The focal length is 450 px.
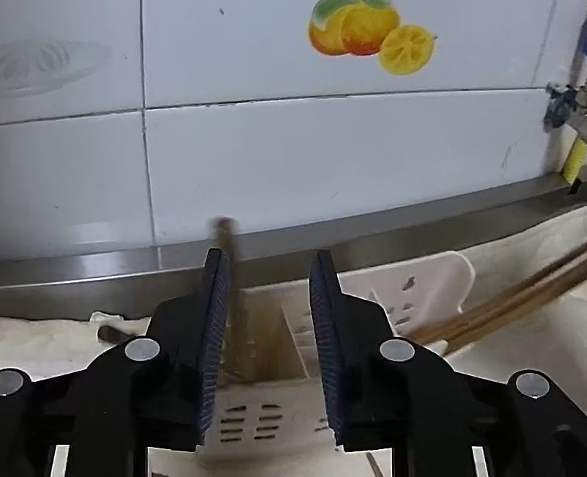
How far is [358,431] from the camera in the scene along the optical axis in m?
0.076

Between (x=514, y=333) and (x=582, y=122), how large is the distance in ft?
0.724

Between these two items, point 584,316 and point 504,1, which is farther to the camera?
point 584,316

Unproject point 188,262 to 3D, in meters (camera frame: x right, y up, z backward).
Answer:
(-0.073, -0.018, -0.313)

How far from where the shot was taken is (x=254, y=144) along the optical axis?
11.44 inches

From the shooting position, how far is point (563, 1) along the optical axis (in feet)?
0.983

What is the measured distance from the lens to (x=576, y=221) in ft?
1.596

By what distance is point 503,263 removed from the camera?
1.479 feet

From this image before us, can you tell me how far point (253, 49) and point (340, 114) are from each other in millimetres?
82

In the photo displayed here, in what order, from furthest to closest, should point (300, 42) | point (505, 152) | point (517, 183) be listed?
point (517, 183) > point (505, 152) > point (300, 42)

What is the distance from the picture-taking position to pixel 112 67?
22.1cm

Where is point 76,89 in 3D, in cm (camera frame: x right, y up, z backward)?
(-12.2, 7.9, -22.1)

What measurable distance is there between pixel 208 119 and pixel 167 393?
214 millimetres

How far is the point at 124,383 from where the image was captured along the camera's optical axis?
75 millimetres

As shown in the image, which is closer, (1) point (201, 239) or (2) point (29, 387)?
(2) point (29, 387)

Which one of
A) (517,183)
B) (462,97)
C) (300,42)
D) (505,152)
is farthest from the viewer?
(517,183)

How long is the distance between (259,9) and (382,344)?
20.6 cm

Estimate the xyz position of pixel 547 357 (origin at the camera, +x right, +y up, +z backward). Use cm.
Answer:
(26.1, -13.5, -40.5)

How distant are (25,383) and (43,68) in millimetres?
199

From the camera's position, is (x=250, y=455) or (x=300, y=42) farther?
(x=250, y=455)

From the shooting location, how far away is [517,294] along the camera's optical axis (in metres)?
0.264

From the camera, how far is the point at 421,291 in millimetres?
317

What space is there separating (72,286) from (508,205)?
1.285ft
